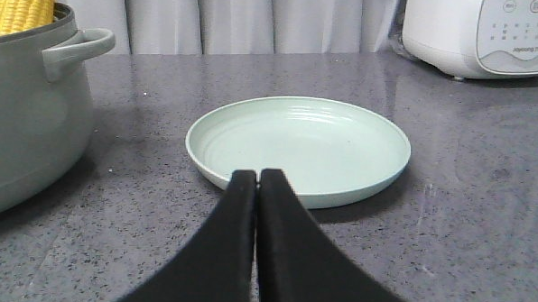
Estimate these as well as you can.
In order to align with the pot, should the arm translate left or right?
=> left
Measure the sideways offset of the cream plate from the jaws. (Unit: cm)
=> right 7.8 centimetres
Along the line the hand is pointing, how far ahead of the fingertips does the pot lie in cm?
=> approximately 19.6 centimetres
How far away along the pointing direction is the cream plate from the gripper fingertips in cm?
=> approximately 27.5 centimetres
